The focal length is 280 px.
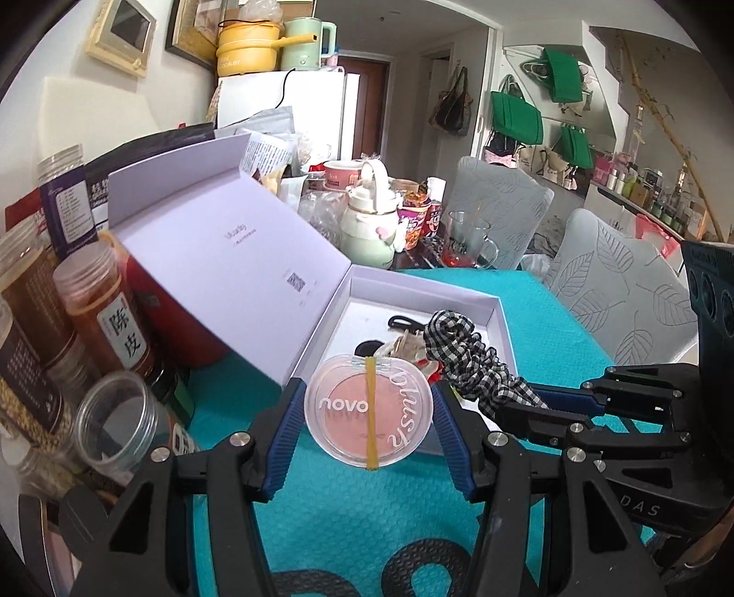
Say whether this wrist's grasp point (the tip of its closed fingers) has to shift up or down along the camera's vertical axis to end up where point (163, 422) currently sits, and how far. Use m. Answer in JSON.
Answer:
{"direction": "down", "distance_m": 0.046}

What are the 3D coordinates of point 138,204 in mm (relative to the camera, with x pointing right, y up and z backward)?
(-217, 102, -190)

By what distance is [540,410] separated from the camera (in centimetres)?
11.6

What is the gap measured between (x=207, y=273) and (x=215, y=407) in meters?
0.143

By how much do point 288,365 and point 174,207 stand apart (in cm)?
20.3

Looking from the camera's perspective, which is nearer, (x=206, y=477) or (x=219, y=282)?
(x=206, y=477)

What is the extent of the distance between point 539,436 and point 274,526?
21.1cm

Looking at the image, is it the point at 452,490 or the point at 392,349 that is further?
the point at 392,349

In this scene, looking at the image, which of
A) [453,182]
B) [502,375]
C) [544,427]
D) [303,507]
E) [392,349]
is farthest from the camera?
[453,182]

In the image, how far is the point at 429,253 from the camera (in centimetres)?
59.8

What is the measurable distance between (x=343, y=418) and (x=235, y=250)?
22.4 centimetres

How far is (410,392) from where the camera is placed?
0.115 m

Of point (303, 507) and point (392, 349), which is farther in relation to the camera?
point (392, 349)

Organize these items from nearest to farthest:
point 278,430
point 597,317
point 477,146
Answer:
point 278,430, point 597,317, point 477,146

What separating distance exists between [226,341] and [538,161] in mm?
2585

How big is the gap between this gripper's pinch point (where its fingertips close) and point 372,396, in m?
0.018

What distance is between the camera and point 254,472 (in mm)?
66

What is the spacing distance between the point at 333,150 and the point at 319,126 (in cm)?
11.4

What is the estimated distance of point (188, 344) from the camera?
0.265m

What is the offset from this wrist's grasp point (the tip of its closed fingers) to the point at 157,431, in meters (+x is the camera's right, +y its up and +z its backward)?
(-0.143, -0.048, -0.010)

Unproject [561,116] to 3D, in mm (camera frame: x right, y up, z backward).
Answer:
(1701, 1679, -1551)

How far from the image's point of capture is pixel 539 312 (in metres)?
0.438

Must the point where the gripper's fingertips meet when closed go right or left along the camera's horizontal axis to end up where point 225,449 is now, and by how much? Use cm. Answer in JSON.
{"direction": "left", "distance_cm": 4.2}

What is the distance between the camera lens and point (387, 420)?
0.353 ft

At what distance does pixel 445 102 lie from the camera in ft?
5.850

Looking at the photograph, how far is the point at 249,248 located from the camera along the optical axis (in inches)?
10.85

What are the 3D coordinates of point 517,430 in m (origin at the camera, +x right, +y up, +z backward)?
(0.080, -0.064, -0.123)
